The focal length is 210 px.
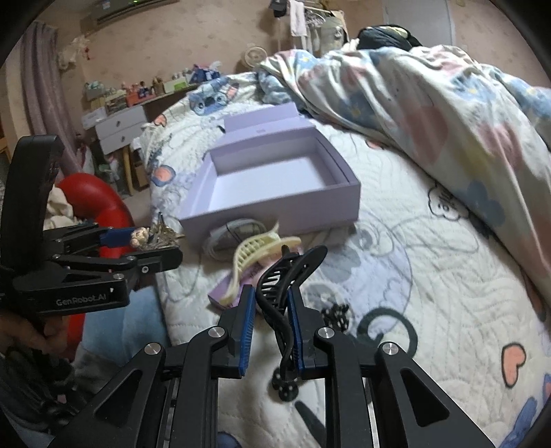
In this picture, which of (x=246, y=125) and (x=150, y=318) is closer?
(x=150, y=318)

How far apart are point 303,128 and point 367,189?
7.04 inches

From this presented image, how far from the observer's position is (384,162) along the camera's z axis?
13.77 inches

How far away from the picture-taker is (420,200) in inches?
11.04

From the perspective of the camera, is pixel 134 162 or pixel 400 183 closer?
pixel 400 183

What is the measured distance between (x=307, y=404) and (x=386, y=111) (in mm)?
530

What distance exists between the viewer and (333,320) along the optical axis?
0.577 ft

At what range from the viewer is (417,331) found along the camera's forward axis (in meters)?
0.160

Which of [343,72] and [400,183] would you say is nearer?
[400,183]

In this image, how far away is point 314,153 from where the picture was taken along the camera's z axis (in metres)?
0.401

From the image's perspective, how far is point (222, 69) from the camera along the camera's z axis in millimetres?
1503

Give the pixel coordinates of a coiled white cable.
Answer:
(234,234)

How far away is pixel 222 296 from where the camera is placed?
205 mm

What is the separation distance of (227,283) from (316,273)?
0.098m

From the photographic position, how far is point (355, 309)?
194mm

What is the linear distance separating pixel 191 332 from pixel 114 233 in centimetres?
12.6

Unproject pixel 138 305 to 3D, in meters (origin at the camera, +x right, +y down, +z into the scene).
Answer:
(-0.196, 0.104, 0.257)

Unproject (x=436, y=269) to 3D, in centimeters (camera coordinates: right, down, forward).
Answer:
(20.3, 4.2, 20.1)
